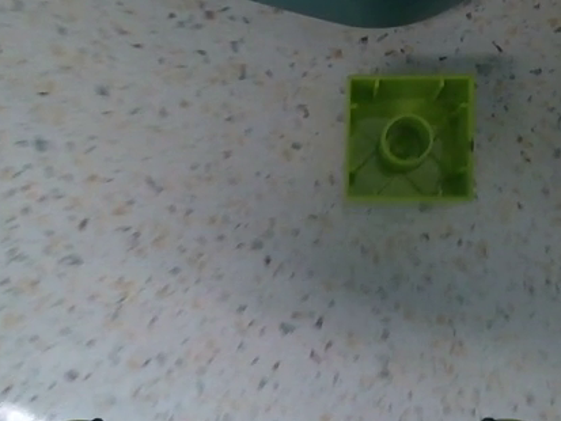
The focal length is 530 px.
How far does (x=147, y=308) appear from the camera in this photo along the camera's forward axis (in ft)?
0.538

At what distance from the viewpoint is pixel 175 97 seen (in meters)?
0.166

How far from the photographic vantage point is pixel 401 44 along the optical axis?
15.9 cm

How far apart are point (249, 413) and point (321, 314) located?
0.124 ft

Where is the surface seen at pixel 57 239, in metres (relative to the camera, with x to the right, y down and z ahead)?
(-0.071, 0.009, 0.169)

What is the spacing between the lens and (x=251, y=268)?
16.1 cm

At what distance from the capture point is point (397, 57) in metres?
0.159

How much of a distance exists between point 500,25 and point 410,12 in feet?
0.112

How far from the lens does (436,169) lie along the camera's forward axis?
0.457 ft

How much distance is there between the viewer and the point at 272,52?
16.3cm

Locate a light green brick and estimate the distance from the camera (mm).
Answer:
(412, 137), 142 mm

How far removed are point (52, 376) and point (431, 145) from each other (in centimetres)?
13.5

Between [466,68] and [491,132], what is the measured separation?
0.020 metres

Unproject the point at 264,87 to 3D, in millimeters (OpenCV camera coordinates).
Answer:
(-5, -37, 163)

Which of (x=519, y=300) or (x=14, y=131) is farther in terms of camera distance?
(x=14, y=131)

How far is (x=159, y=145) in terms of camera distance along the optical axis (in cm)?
16.6
